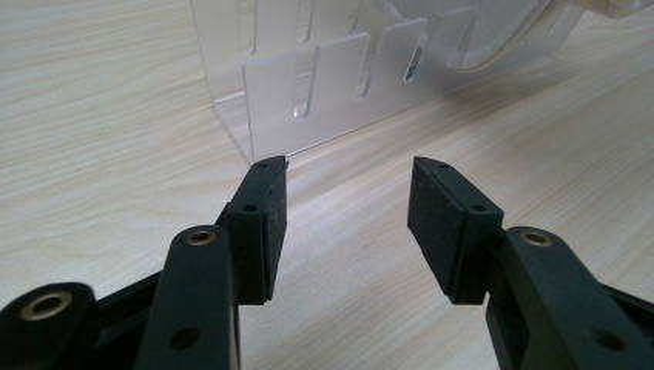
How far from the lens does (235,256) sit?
0.080m

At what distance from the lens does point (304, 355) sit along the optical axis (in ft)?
0.442

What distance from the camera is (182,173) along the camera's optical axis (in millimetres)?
183

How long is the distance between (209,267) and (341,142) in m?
0.153

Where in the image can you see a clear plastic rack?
(340,70)

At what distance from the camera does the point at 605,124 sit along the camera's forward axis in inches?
9.77

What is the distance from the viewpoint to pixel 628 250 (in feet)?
0.594

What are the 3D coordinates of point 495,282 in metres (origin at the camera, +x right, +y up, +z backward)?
(0.039, -0.022, -0.076)

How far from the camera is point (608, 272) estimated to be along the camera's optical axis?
0.172 metres

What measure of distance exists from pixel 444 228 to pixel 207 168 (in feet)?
0.461

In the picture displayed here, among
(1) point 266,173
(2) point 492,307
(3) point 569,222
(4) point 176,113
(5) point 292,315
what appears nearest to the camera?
(2) point 492,307

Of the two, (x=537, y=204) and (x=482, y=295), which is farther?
(x=537, y=204)

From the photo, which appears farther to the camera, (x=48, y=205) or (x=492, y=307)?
(x=48, y=205)

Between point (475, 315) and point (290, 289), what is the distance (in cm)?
8.5

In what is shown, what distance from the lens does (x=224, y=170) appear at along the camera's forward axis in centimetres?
18.7

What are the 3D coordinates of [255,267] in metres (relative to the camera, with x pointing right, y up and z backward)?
(-0.018, -0.020, -0.083)

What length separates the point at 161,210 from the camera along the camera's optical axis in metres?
0.168

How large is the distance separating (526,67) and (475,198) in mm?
263
